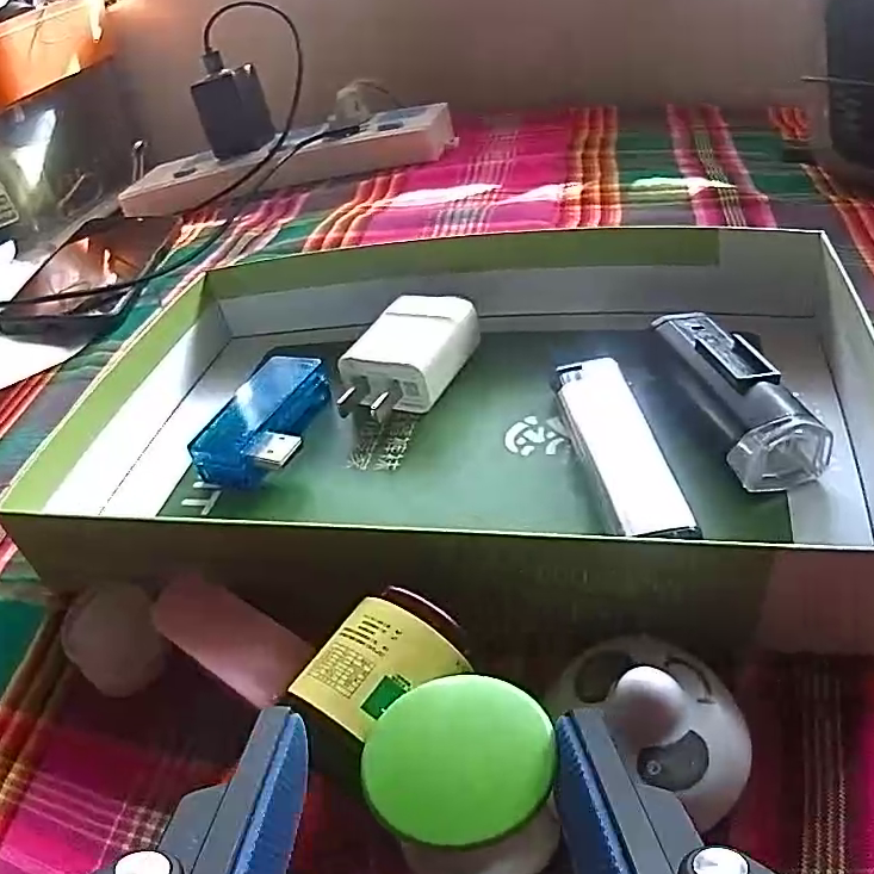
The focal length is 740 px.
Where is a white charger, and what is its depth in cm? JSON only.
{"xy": [410, 354], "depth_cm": 22.5}
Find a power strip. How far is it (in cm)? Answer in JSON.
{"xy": [397, 138], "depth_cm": 43.2}
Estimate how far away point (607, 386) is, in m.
0.209
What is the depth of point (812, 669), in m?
0.145
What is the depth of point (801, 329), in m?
0.226
